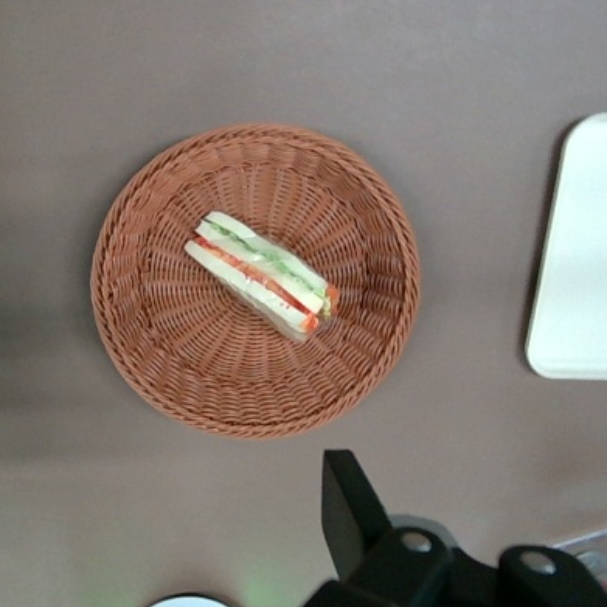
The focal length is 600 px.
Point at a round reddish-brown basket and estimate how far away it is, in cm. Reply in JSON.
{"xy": [193, 350], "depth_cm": 59.8}
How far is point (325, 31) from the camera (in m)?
0.535
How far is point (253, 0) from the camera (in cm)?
52.6
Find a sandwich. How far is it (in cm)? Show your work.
Pixel: (275, 283)
Edge pixels: (242, 297), (283, 248)
Size in pixels = √((283 − 242)² + (297 − 248)²) = 64 px
Actual size ≈ 5.3 cm
Distance from the camera = focal length × actual size ÷ size in pixels = 600 × 5.3 ÷ 64 = 49.7 cm
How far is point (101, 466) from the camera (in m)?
0.643
